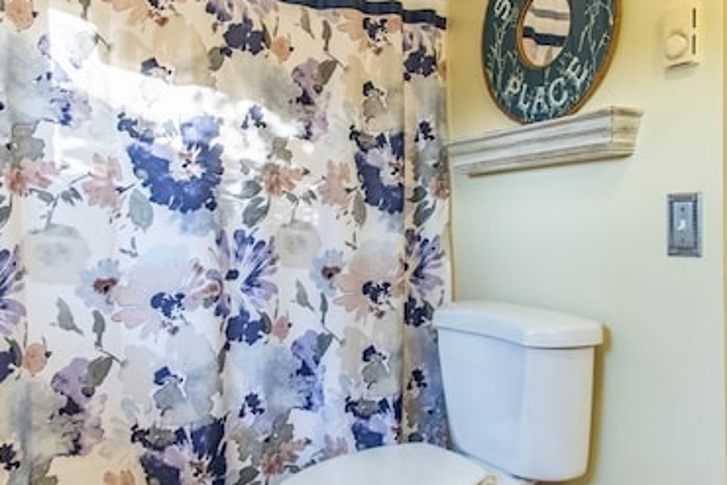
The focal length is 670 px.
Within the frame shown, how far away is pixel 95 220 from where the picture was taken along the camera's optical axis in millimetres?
1604

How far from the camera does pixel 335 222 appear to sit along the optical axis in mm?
1835

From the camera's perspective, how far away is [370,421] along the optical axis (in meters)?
1.85

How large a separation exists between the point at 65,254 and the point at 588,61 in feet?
4.11

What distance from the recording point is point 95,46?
1.62m

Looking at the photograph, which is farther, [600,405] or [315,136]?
[315,136]

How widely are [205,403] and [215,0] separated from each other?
989mm

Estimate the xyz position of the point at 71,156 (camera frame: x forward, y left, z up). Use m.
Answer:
(1.59, 0.65, 0.19)

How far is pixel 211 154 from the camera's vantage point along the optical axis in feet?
5.59

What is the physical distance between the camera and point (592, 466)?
152 centimetres

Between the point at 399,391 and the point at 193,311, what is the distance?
0.61 meters

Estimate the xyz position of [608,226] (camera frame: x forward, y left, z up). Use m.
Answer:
(1.46, -0.55, 0.03)

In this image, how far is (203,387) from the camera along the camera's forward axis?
5.49 ft

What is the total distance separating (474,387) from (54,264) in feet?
3.30

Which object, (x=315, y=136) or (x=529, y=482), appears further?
(x=315, y=136)

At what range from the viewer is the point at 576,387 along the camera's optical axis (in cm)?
142

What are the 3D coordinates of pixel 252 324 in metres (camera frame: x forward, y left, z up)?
(1.75, 0.28, -0.21)

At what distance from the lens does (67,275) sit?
1.58 metres

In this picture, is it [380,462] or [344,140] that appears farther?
[344,140]

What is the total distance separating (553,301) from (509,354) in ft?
0.68

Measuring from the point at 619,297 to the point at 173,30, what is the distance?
1.22m
